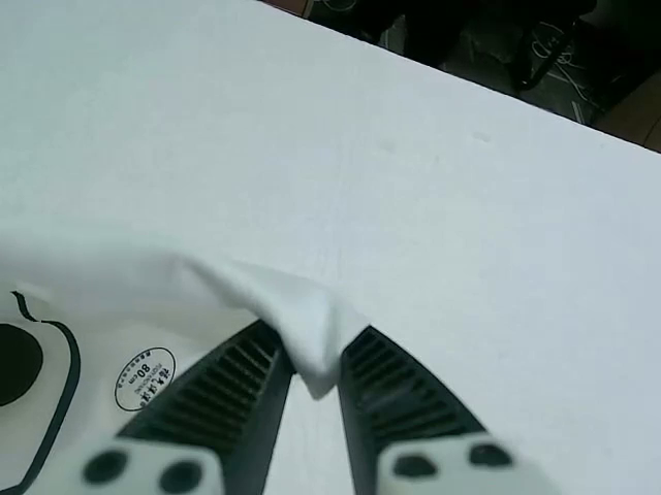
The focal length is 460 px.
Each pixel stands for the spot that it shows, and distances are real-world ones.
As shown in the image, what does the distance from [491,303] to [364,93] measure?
0.199m

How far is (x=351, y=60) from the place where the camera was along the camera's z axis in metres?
0.403

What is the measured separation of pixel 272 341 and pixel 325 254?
0.184 meters

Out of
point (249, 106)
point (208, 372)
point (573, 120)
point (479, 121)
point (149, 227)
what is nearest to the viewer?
point (208, 372)

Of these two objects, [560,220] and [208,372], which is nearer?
[208,372]

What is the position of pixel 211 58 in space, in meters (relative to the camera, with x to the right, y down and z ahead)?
(-0.098, -0.143, 0.353)

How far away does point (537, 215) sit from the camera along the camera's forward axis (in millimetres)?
385

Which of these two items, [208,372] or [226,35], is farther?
[226,35]

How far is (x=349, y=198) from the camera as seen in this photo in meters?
0.332

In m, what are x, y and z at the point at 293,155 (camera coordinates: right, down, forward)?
(-0.034, -0.067, 0.334)

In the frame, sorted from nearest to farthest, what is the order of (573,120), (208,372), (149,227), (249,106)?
1. (208,372)
2. (149,227)
3. (249,106)
4. (573,120)

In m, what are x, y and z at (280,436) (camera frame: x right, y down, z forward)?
(-0.031, 0.098, 0.241)

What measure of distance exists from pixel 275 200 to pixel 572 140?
31.0 centimetres

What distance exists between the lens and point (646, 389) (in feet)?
1.097

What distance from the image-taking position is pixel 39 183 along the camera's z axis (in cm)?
26.4

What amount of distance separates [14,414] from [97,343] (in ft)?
0.146

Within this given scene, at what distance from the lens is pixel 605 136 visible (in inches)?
18.62

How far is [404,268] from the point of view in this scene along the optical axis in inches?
12.50

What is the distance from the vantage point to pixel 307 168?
332 mm

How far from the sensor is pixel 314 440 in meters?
0.245

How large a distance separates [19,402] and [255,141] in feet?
0.675

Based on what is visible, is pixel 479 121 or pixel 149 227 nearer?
pixel 149 227

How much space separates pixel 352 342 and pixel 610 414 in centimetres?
27.7
